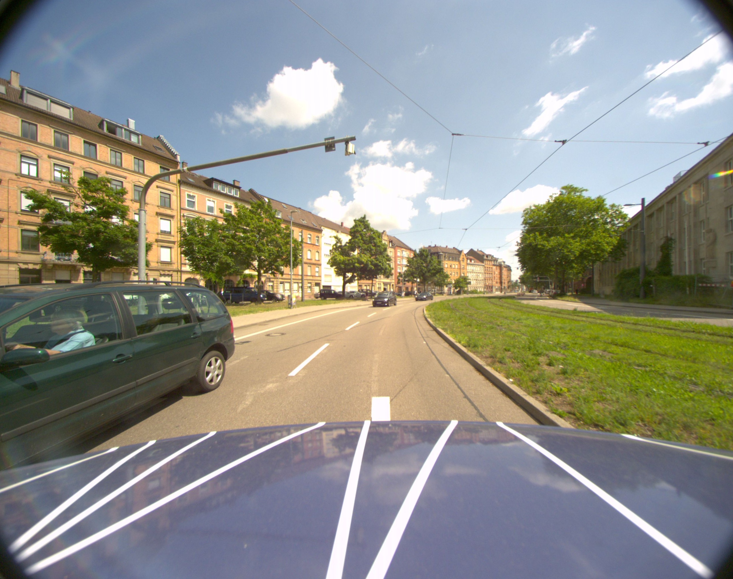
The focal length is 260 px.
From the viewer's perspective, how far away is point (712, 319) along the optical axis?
40.4 feet

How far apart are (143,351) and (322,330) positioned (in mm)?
8913

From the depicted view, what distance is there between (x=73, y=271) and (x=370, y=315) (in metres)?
31.0

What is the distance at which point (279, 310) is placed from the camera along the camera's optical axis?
21.3 m

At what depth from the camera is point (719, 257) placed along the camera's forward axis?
20.8 meters

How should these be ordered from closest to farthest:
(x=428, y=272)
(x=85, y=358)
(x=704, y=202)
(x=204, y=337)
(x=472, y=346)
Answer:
(x=85, y=358) < (x=204, y=337) < (x=472, y=346) < (x=704, y=202) < (x=428, y=272)

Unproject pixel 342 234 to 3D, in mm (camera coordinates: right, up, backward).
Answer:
(-6368, 14712, -65568)

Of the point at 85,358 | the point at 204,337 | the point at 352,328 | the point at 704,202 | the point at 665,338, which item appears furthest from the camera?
the point at 704,202

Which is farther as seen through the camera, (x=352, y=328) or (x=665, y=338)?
(x=352, y=328)

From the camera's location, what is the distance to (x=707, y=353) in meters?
5.89

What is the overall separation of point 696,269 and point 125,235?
47.1 metres

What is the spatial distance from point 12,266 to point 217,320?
34.5 m

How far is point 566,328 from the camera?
988cm

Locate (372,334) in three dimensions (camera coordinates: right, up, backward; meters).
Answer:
(0.17, -1.68, -10.44)

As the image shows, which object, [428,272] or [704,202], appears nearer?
[704,202]

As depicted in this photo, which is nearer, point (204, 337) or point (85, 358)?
point (85, 358)

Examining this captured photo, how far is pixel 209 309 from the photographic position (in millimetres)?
4496

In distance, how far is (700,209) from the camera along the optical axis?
78.3 ft

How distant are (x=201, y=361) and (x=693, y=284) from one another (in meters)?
32.8

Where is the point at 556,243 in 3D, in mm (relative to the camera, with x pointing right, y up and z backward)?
(26017, 6709, -35434)

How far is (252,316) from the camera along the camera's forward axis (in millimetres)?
16947

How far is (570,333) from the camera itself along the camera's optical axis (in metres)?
8.82

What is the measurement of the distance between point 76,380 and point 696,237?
1604 inches
